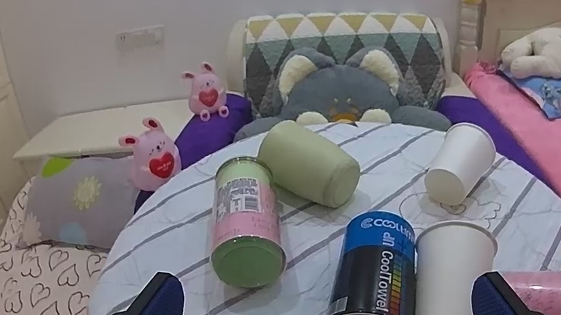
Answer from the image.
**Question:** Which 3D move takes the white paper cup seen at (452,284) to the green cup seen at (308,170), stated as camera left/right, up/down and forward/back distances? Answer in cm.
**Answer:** Left: 11.2 cm; up: 8.4 cm; forward: 14.4 cm.

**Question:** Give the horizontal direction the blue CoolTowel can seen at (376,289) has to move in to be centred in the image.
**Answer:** Left.

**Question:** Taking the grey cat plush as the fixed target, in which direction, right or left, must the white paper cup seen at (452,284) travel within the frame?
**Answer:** Left.

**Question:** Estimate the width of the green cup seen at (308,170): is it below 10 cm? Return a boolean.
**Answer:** True

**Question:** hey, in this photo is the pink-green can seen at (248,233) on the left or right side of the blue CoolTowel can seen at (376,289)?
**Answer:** Left.

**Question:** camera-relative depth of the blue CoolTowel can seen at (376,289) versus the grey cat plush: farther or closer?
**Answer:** Closer.

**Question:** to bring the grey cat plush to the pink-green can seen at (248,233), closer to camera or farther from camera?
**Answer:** Closer.

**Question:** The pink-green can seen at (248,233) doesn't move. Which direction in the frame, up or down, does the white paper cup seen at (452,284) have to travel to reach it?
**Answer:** Up.

